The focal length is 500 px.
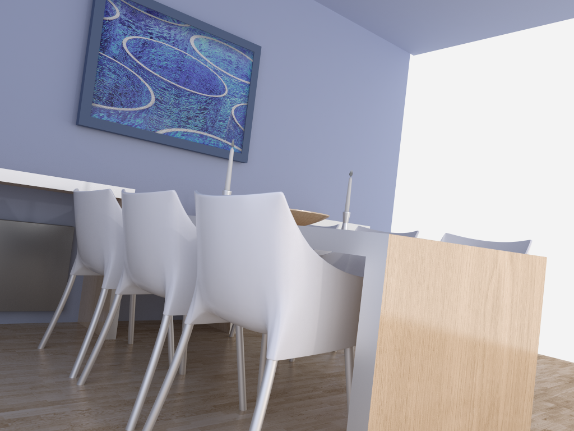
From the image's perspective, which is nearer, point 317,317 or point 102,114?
point 317,317

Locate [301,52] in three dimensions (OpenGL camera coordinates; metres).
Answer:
(0.12, 1.37, -4.17)

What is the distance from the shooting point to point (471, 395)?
1.61 meters

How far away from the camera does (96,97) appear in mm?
3019

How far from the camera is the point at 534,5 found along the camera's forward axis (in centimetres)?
389

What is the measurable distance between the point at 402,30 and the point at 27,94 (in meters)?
3.28

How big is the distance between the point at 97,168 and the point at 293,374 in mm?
1749

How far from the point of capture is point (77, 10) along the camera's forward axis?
2.99m

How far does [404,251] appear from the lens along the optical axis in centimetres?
134

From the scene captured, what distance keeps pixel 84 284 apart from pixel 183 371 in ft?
3.75

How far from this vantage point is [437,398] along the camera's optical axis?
4.85ft

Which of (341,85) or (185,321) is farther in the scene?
(341,85)

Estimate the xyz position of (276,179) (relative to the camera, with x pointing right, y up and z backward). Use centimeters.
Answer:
(-8, 29, -406)

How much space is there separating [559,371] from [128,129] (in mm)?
3238

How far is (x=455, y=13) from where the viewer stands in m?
4.18

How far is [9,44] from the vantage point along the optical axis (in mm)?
2767

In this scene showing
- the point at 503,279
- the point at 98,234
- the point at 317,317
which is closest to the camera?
the point at 317,317

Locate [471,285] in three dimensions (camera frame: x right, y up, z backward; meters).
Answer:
(0.58, -0.22, -1.58)

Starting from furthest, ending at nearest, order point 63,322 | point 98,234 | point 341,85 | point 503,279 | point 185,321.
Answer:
point 341,85
point 63,322
point 98,234
point 503,279
point 185,321

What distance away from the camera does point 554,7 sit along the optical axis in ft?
12.8

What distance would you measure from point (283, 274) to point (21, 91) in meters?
2.30

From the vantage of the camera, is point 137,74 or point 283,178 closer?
point 137,74

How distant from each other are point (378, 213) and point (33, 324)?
3198 mm
